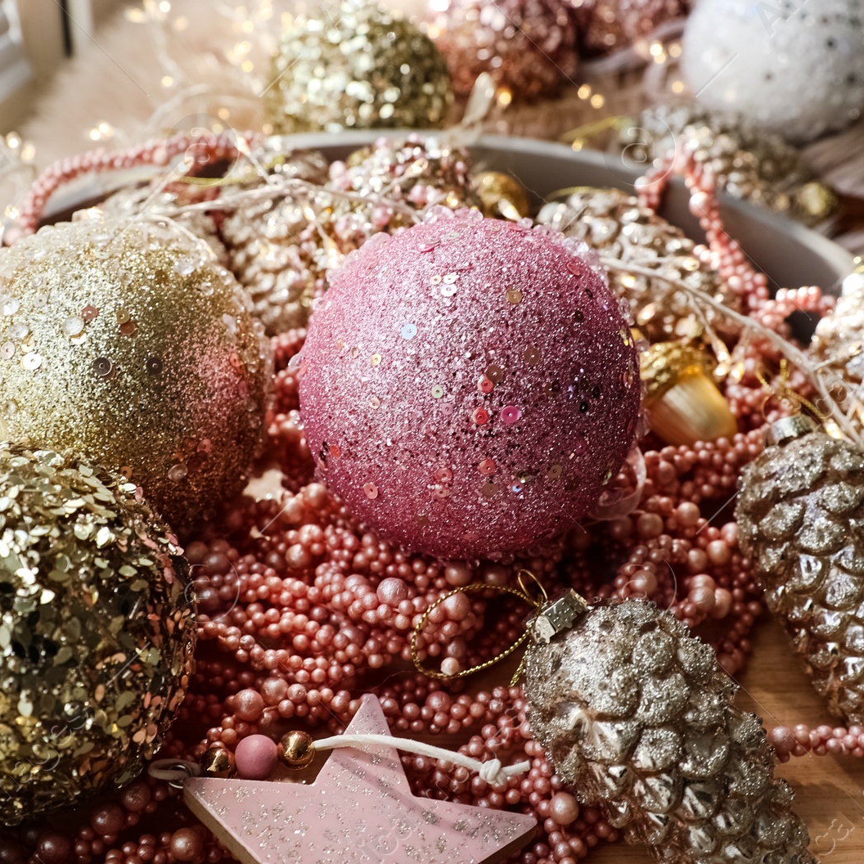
The pink glitter bauble at (468,384) is roughly 7.9 cm across.
In camera coordinates, the gold pinecone ornament at (668,752) has a depth of 34.2 cm.
Between the pink glitter bauble at (468,384) and the white glitter bauble at (782,49), the one more in the foreground is the pink glitter bauble.
